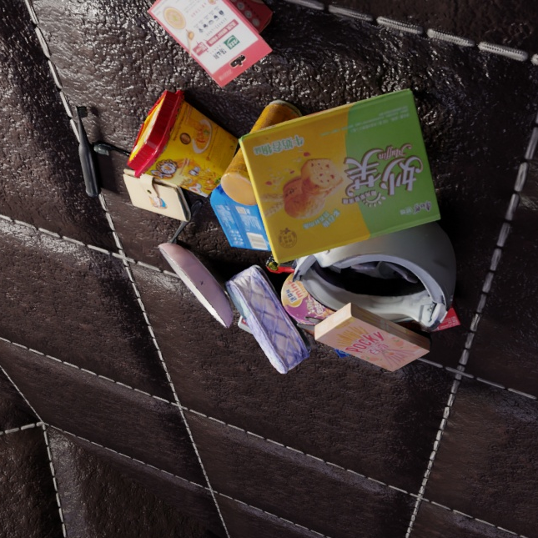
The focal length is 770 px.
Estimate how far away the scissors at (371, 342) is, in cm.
119.3
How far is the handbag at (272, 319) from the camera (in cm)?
135.4
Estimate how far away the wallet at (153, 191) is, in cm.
129.6
